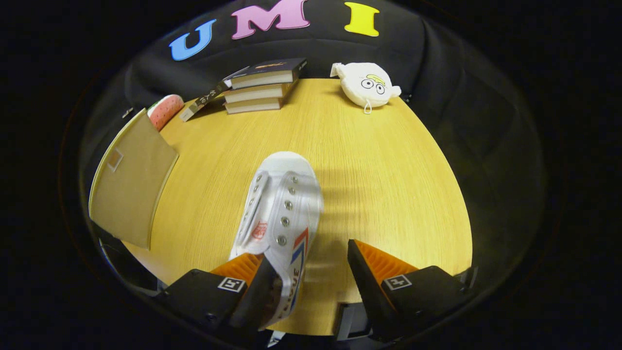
Find out if the white plush located at (367, 84) is farther than 6 in from the camera
Write 1 for yes and 0 for no.

1

Depth order question: does the spot at pixel (353, 220) come after the spot at pixel (288, 73) going away from the camera? Write 1 for yes and 0 for no.

0

Please tell me the depth of the spot at pixel (424, 136) as seen from the camera. I need it in inches. Digits only.

11.1

Depth difference? the spot at pixel (227, 138) vs. the spot at pixel (390, 165). I need it in inches. Digits only.

2.9

If you stretched a string from the spot at pixel (288, 73) straight to the white plush located at (367, 84), how long would it be (inches)? Digits only.

7.2

